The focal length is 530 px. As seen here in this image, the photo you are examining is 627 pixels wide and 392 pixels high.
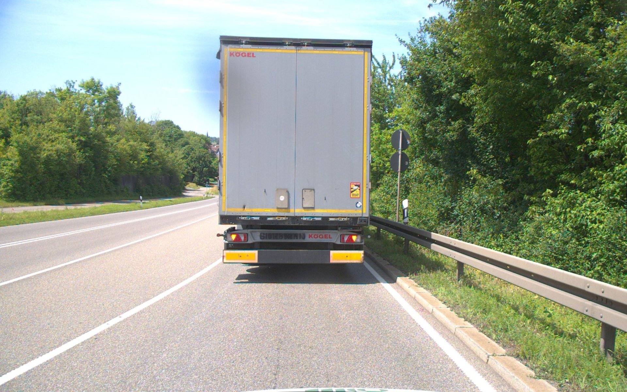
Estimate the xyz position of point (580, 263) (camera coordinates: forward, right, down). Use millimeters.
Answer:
(9015, 4483, 1149)

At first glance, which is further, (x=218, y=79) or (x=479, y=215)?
(x=479, y=215)

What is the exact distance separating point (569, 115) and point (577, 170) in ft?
9.70

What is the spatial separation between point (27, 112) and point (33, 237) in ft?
209

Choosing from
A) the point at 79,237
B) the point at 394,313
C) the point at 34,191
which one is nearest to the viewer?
the point at 394,313

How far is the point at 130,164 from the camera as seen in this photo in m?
71.9

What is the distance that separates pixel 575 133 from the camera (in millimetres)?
10782

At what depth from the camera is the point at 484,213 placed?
1478cm

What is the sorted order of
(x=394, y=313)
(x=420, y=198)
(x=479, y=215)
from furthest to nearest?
(x=420, y=198)
(x=479, y=215)
(x=394, y=313)

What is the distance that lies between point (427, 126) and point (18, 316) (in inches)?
617

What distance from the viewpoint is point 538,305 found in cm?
688

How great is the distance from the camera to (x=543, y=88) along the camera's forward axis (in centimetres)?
1077

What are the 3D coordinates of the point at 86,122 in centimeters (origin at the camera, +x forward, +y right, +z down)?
(5507, -2424, -705)

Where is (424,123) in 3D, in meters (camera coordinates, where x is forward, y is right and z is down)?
(18.10, 3.62, -2.27)

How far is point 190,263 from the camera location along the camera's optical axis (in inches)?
449

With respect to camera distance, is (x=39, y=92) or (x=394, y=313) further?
(x=39, y=92)

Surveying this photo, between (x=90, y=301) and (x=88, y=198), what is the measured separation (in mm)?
50696

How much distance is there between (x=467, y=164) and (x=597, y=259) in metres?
7.77

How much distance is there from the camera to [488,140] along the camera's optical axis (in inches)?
590

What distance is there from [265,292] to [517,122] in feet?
29.3

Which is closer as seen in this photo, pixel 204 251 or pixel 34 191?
pixel 204 251

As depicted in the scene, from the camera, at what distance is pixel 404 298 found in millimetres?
7731

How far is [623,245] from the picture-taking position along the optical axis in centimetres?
797
